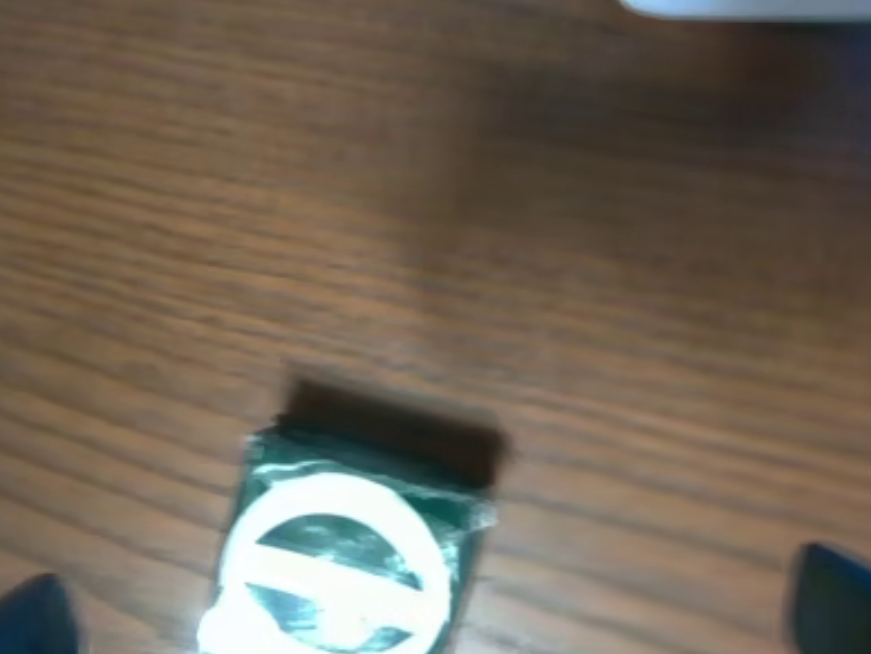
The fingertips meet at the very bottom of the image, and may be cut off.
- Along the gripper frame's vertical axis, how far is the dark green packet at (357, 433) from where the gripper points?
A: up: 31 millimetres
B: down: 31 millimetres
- B: down: 31 millimetres
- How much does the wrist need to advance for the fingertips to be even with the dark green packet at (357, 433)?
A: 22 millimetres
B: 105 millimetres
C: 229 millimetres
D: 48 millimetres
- B: 105 millimetres
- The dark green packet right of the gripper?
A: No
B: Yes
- A: No
